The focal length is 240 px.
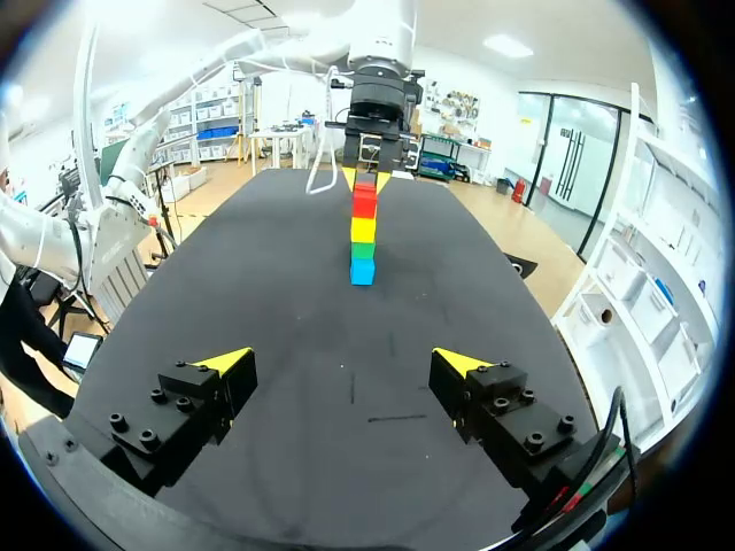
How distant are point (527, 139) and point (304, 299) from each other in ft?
16.110

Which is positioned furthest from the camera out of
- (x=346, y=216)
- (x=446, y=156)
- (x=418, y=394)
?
(x=446, y=156)

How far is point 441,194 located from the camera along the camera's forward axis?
2.389ft

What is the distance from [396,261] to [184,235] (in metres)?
2.260

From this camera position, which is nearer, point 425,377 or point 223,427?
point 223,427

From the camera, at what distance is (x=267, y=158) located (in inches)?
159.00

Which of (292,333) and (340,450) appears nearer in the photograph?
(340,450)

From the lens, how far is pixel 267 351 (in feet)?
0.797

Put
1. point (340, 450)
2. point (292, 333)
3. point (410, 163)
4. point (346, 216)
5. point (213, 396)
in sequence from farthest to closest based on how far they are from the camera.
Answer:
point (410, 163), point (346, 216), point (292, 333), point (340, 450), point (213, 396)

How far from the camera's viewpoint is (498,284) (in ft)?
1.209

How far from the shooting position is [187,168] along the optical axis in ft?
11.391

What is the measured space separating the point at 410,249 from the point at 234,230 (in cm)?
34.3

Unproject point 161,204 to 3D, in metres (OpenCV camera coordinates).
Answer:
(-1.278, -0.421, 1.214)

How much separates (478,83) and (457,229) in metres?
4.493

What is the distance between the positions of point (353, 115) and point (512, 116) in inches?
195.29

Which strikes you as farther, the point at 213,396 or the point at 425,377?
the point at 425,377

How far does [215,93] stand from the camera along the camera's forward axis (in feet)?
10.695

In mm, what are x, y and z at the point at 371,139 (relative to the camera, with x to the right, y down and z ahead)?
(28, -188, 320)

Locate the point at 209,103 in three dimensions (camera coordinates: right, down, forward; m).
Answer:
(-2.851, -3.278, 3.393)

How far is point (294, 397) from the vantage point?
20.5 centimetres

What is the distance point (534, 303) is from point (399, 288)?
0.820 ft

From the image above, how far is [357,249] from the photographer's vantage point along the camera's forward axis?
13.10 inches

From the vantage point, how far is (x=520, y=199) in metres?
3.423
